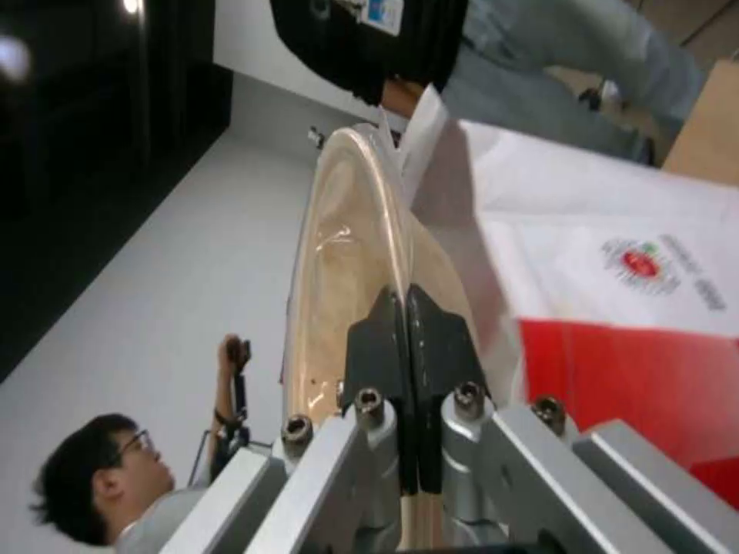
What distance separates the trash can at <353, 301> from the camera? The camera can't see the trash can from here.
Is the camera more than 0.5 metres away from the bag at <585, 217>? No
From this vantage point, how far off is point <254, 116>? 5.06 metres.
